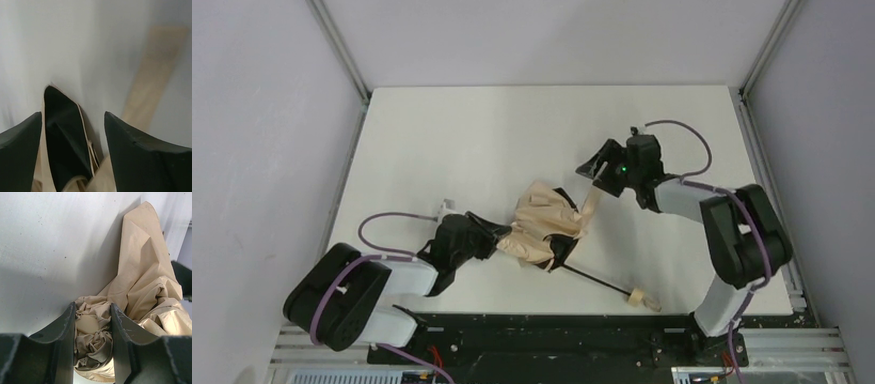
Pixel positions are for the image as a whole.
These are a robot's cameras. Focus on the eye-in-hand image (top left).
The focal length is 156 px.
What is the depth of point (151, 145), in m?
0.07
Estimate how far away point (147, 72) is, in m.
0.17
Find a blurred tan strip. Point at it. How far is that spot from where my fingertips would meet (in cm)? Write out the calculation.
Where the fingertips would meet: at (71, 113), depth ≈ 14.9 cm
Blurred tan strip: at (156, 68), depth ≈ 15.9 cm
Forward = object depth − fingertip depth = 15.9 − 14.9 = 1.0 cm
Right of the fingertips ≈ 8.7 cm
Down from the fingertips ≈ -4.5 cm
Straight-line distance = √(forward² + right² + down²) = √(1.0² + 8.7² + (-4.5)²) = 9.8 cm
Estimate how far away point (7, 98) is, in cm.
47.4
